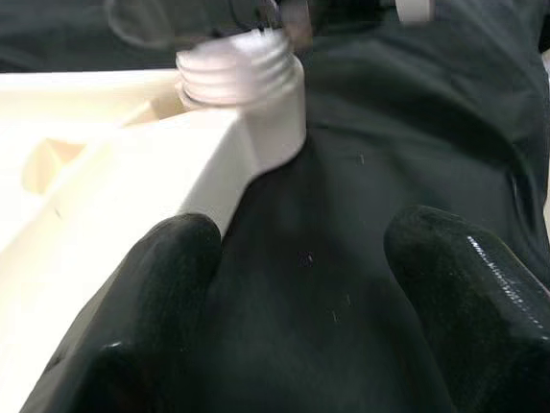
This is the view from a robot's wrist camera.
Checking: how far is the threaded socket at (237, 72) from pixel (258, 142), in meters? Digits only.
0.034
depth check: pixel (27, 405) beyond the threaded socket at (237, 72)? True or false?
false
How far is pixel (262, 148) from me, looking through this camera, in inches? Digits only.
6.6
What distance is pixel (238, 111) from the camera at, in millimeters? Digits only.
152
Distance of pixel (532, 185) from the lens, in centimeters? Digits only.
17.6
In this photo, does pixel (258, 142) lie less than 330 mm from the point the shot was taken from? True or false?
true
